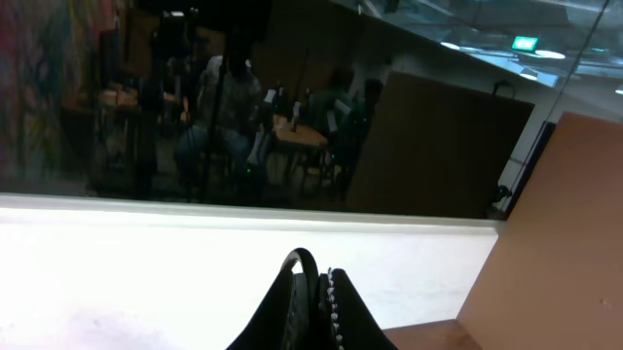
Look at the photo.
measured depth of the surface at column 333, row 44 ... 25.1 inches
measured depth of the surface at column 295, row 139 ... 27.1 inches
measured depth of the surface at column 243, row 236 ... 25.9 inches
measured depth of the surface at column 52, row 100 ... 20.2 inches
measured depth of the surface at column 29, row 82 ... 19.5 inches
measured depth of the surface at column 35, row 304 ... 21.6 inches
